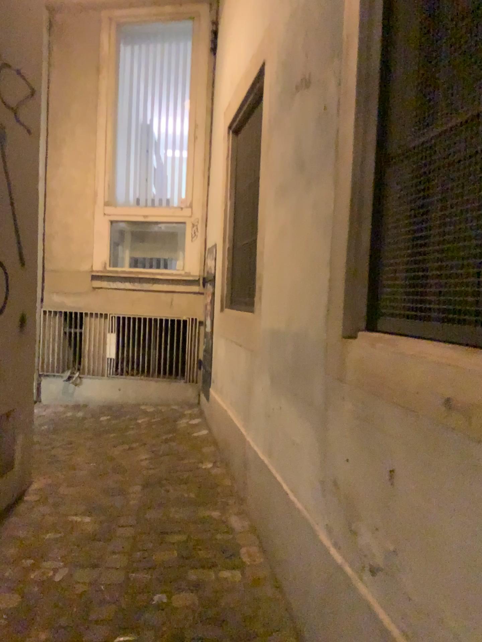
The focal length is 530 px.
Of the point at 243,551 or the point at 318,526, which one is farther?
the point at 243,551

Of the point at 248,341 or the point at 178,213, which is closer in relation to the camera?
the point at 248,341

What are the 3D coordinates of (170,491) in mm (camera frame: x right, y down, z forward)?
(-372, 954, 2852)

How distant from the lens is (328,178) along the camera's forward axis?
5.42ft

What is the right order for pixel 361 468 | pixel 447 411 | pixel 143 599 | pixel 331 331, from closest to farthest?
pixel 447 411
pixel 361 468
pixel 331 331
pixel 143 599

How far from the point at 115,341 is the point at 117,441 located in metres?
1.39

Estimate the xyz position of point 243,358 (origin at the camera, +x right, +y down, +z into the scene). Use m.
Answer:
(0.02, 0.24, 2.89)

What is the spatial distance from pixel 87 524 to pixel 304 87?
6.83 ft

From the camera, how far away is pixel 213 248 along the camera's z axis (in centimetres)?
406

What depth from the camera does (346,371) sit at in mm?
1472

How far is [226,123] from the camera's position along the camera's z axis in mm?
3336

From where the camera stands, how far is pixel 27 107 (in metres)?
2.56

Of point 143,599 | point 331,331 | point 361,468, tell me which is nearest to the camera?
point 361,468

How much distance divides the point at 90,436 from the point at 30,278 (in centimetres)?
164

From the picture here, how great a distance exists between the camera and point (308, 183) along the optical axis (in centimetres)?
183

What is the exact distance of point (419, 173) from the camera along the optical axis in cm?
134

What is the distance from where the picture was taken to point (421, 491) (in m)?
1.08

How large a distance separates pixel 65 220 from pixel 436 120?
4340 millimetres

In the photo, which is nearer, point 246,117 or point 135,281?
point 246,117

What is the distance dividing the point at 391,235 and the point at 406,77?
429 mm

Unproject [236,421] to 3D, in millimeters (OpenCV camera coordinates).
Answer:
(-23, 603, 2984)

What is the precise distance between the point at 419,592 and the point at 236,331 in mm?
2178

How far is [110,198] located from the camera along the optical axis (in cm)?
495
